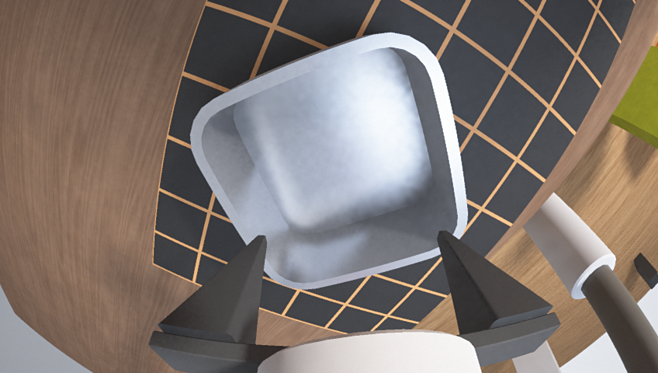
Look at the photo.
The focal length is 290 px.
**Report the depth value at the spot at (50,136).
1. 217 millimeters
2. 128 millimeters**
1

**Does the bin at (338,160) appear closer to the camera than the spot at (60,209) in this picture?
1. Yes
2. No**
1

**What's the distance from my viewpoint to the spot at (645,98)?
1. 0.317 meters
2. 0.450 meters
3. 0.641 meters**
3

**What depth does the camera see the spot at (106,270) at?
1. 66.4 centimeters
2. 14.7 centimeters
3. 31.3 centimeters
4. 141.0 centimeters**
3

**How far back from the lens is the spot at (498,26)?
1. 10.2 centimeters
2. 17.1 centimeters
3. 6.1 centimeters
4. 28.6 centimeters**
2

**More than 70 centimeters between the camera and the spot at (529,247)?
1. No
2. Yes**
2

